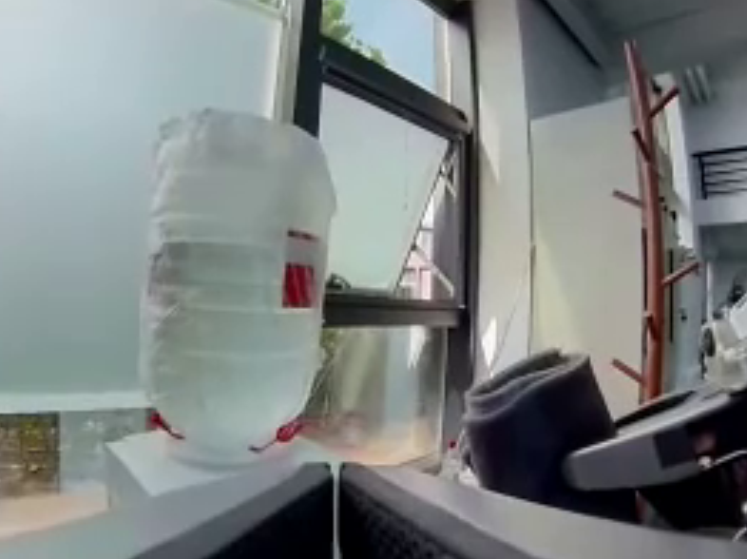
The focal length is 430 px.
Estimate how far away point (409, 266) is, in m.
1.711
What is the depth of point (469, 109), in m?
1.858
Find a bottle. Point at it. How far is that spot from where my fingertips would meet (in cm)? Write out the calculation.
Where the fingertips would meet: at (356, 449), depth ≈ 11.0 cm
Bottle: at (238, 286), depth ≈ 51.6 cm
Ahead = object depth - fingertip depth = 51.6 - 11.0 = 40.6 cm
Right of the fingertips ≈ -11.6 cm
Down from the fingertips ≈ -1.0 cm
Straight-line distance = √(ahead² + right² + down²) = √(40.6² + (-11.6)² + (-1.0)²) = 42.2 cm
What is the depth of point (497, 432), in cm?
22.3
